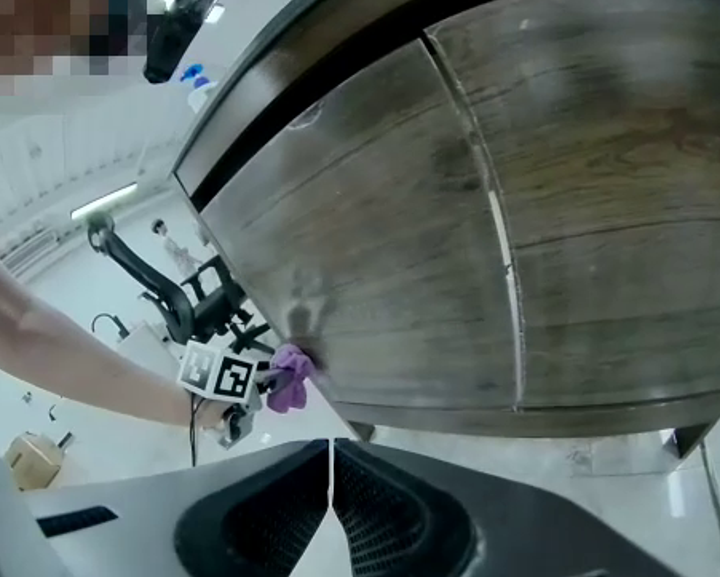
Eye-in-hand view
- What is the depth value of point column 179, row 416? Use m.
= 0.234
- What's the depth to point column 403, row 421? Use m.
= 0.434
- Say whether point column 200, row 355 is located less than 0.38m from the camera that shot this. True or false?
= True
- Estimate depth: point column 134, row 184. Use m.
= 2.872
- Say which is more distant from the camera: point column 404, row 360 or point column 340, row 385.
= point column 340, row 385
- How much distance separates the camera from point column 549, row 283? Use m.
= 0.215
